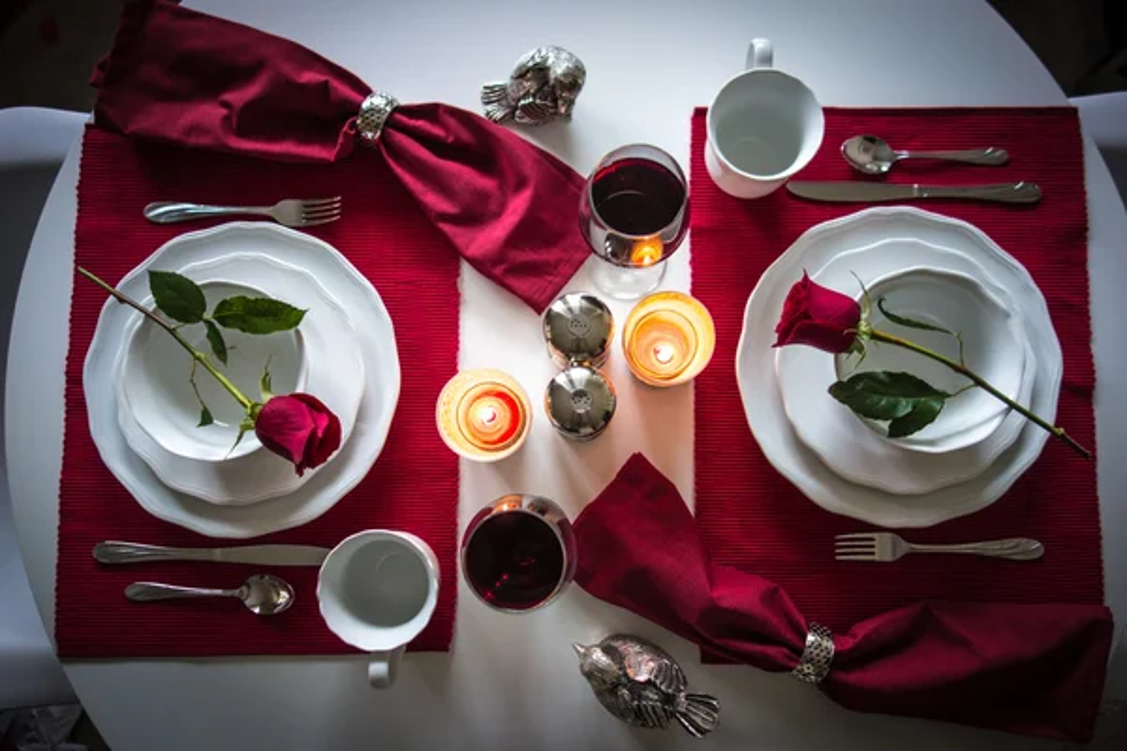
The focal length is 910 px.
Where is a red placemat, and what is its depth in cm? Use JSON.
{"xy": [1034, 502], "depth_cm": 78.2}
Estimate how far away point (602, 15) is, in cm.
84.7
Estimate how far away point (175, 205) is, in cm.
82.1
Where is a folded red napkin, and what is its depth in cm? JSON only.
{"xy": [876, 650], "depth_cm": 74.8}
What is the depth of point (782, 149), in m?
0.793
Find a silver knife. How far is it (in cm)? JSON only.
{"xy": [913, 192], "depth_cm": 80.4}
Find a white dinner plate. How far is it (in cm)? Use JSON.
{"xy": [767, 383], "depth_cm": 76.4}
